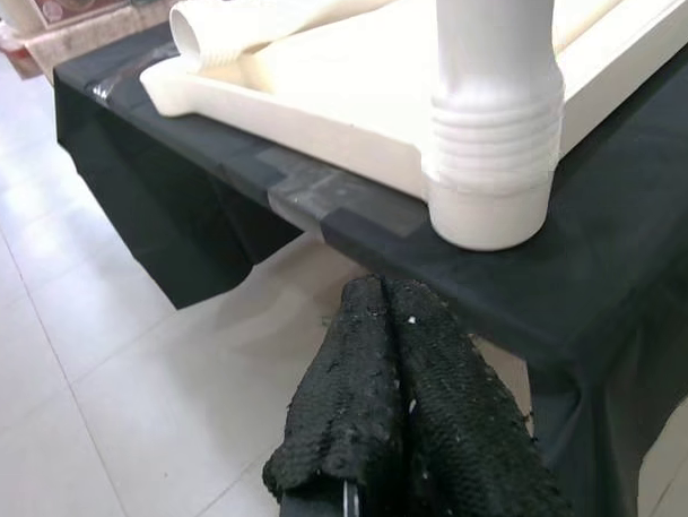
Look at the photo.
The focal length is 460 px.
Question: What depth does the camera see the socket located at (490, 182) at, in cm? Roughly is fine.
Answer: ~20 centimeters

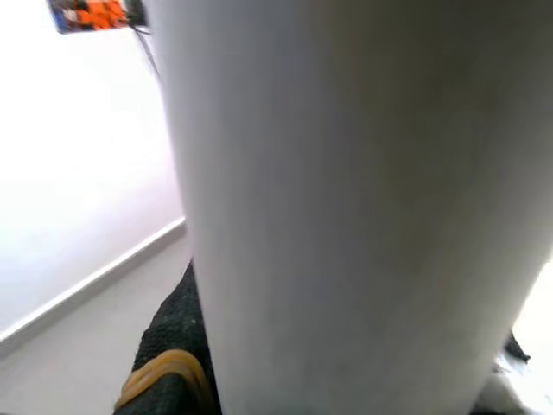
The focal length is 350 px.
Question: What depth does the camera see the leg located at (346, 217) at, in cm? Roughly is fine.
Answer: ~5 centimeters

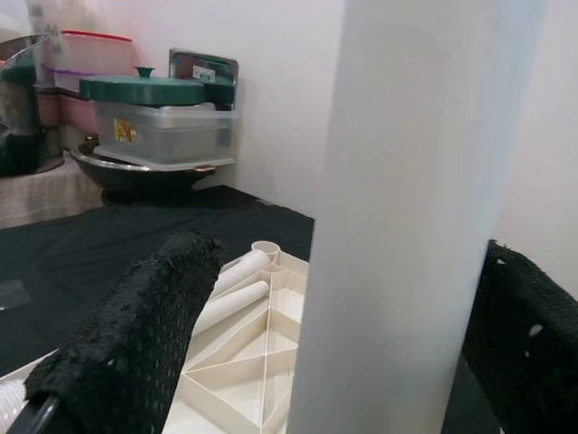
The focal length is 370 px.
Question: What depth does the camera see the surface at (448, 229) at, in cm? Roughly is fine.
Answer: ~7 centimeters

